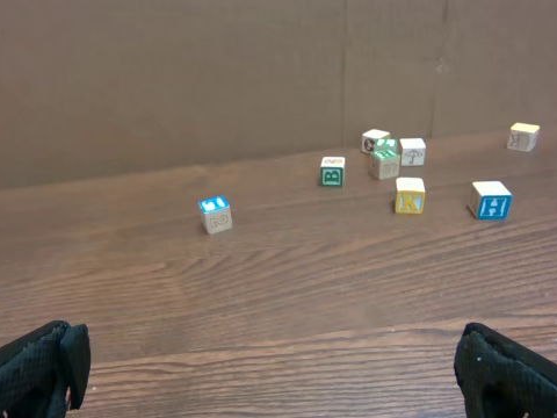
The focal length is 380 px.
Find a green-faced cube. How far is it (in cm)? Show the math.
Pixel: (332, 163)
Endpoints: (333, 157), (333, 186)
Size in pixels = 186 − 157 = 29 px
Real size ≈ 3.9 cm
Depth = focal length × real size ÷ size in pixels = 380 × 3.9 ÷ 29 = 51.1 cm
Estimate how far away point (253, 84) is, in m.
0.581
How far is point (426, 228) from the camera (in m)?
0.408
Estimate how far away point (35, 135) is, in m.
0.627
